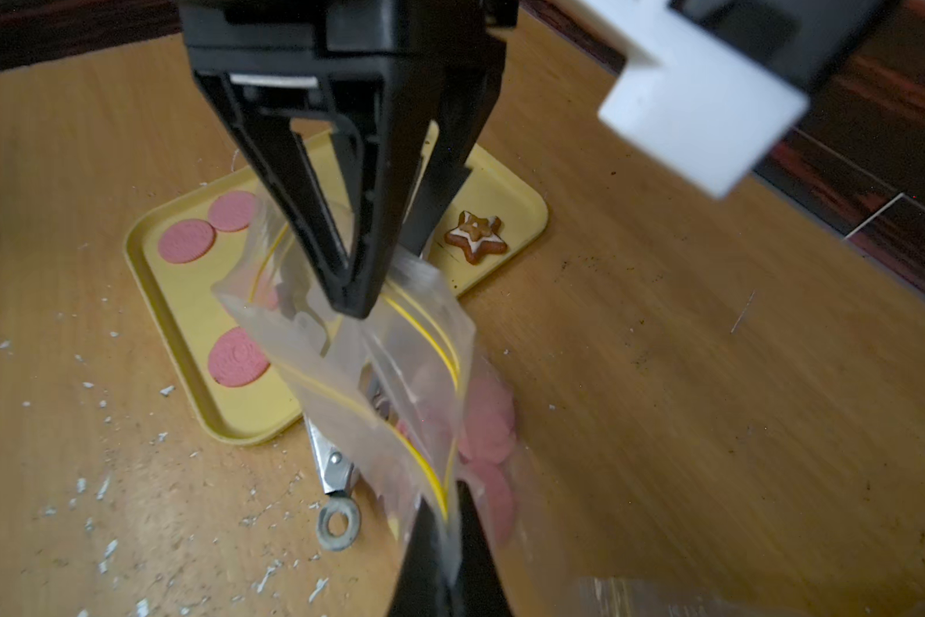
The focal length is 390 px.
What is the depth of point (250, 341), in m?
0.28
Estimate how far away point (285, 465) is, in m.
0.24
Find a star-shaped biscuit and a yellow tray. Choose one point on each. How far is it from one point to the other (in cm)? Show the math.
Star-shaped biscuit: at (474, 236), depth ≈ 32.1 cm
Yellow tray: at (246, 413), depth ≈ 25.4 cm
Gap across the image ≈ 19.3 cm
Depth gap = 32.1 - 25.4 = 6.7 cm
Distance = sqrt(gap across the image^2 + depth gap^2) = sqrt(19.3^2 + 6.7^2) = 20.4 cm
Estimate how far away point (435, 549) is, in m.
0.07
